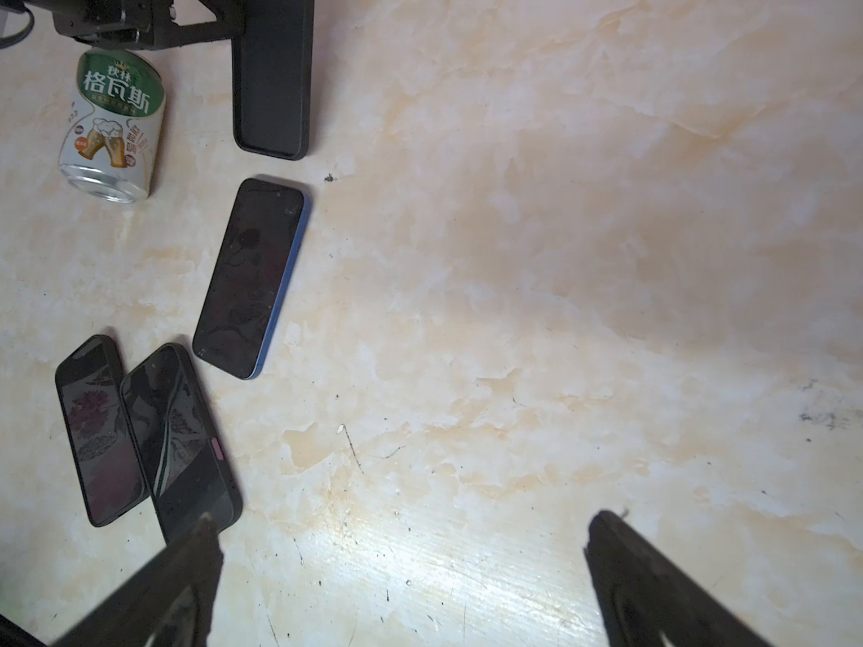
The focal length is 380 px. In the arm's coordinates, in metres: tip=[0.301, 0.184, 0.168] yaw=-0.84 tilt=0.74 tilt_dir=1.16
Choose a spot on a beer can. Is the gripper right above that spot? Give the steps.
Beer can: pixel (115, 122)
Spot straight below the gripper: (486, 450)
Error right in the image ≈ -0.289 m
Error up in the image ≈ 0.244 m
Image right, in the arm's axes = (cos(yaw), sin(yaw)) = (cos(-0.84), sin(-0.84)) = (0.667, -0.745)
Image up, in the arm's axes = (-sin(yaw), cos(yaw)) = (0.745, 0.667)
Move = error right × image right + error up × image up = -0.289 × (0.667, -0.745) + 0.244 × (0.745, 0.667) = (-0.011, 0.378) m
New position = tip + move = (0.301, 0.184) + (-0.011, 0.378) = (0.290, 0.562) m
Distance to move = √((-0.011)² + 0.378²) = 0.378 m
Lined up (within 0.02 m)? 0.378 ≥ 0.02, so no
